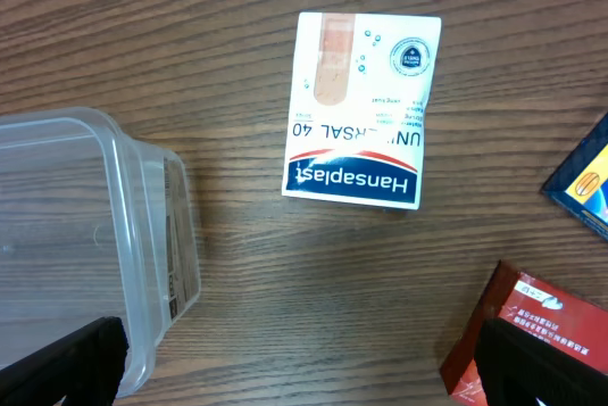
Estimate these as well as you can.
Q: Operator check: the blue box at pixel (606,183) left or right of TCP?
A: Right.
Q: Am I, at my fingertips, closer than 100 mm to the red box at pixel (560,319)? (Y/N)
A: N.
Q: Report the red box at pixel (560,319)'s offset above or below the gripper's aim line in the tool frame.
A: Down by 76 mm.
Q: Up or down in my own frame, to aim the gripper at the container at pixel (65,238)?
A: Down.
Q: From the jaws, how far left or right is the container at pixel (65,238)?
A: Left by 174 mm.
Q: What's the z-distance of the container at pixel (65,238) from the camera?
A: 275 mm.
